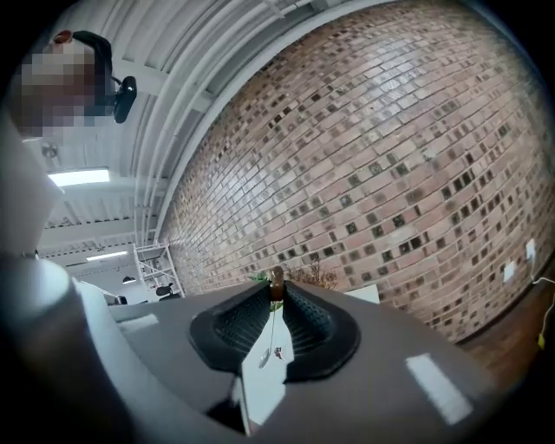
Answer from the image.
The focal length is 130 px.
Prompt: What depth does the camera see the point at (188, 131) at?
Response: 45.7 inches.

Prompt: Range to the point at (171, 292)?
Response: 56.7 inches.

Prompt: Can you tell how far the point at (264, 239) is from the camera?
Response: 30.9 inches.

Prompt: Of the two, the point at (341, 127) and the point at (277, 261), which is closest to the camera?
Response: The point at (341, 127).

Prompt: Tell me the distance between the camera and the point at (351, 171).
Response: 19.9 inches.

